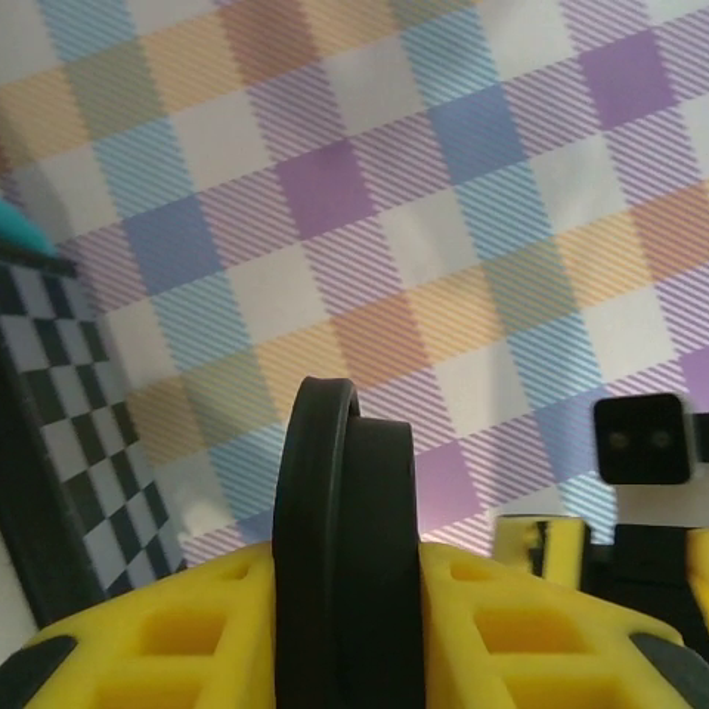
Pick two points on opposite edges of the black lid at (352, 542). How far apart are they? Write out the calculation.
Actual size ≈ 2.2 cm
Edges: (272, 544), (420, 541)
Size in the image = √((420 − 272)² + (544 − 541)²) = 148 px
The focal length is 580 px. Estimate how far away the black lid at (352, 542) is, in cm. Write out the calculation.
Depth = focal length × actual size ÷ size in the image = 580 × 2.2 ÷ 148 = 8.6 cm
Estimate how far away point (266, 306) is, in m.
0.629
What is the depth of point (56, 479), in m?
0.380
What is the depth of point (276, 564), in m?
0.081
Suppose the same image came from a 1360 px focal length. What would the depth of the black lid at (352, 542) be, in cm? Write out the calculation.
Depth = focal length × actual size ÷ size in the image = 1360 × 2.2 ÷ 148 = 20.2 cm
